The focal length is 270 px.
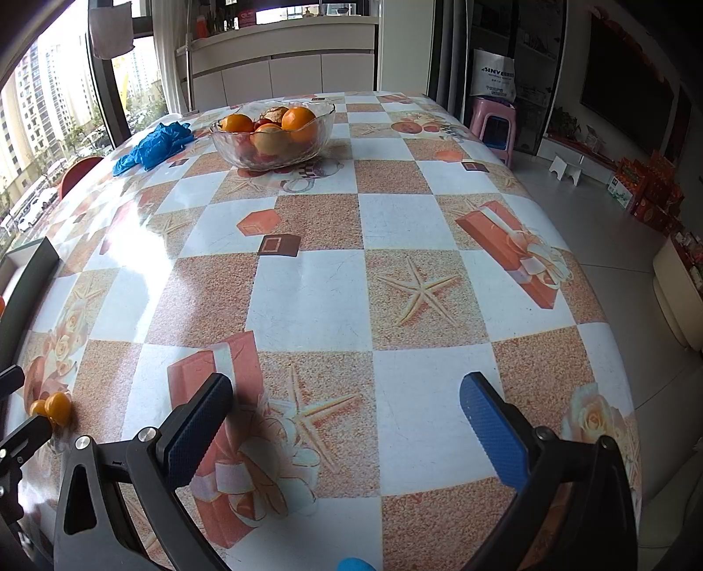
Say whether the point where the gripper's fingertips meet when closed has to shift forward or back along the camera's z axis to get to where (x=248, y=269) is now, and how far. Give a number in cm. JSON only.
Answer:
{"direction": "forward", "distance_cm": 2.2}

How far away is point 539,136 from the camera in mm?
1395

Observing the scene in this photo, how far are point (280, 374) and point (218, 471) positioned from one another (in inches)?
2.10

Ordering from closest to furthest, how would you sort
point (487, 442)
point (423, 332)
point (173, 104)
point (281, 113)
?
1. point (487, 442)
2. point (423, 332)
3. point (281, 113)
4. point (173, 104)

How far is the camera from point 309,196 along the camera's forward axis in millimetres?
197

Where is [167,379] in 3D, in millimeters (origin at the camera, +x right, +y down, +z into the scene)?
(-89, 40, 110)

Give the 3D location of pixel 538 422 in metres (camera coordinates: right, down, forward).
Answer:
(0.089, 0.057, 0.092)

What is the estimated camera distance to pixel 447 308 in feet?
0.436

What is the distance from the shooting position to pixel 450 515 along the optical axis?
0.075 meters

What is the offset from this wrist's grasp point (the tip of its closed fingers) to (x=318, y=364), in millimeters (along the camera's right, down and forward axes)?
(-13, -8, -11)

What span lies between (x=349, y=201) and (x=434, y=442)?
0.166 meters

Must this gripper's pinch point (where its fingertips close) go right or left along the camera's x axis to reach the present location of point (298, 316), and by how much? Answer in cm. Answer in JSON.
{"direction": "left", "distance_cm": 2.4}

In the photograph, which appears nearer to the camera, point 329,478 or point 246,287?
point 329,478

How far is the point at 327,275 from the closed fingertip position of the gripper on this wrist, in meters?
0.055

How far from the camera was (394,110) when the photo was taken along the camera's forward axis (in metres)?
0.351

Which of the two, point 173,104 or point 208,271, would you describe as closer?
point 208,271

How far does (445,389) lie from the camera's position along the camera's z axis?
10.8 centimetres

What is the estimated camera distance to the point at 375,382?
0.370ft

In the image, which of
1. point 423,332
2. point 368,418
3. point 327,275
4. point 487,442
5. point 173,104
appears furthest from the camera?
point 173,104

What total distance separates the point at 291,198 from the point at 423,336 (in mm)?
143

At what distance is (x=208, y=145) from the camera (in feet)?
0.957

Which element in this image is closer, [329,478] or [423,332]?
[329,478]

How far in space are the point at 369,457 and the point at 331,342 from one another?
5.5 centimetres

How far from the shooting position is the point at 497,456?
0.225ft

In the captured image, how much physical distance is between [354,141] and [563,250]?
24.0cm

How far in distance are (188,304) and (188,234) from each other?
6.9 centimetres

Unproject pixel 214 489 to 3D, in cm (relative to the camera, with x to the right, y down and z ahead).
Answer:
(-5.4, 7.9, 8.2)
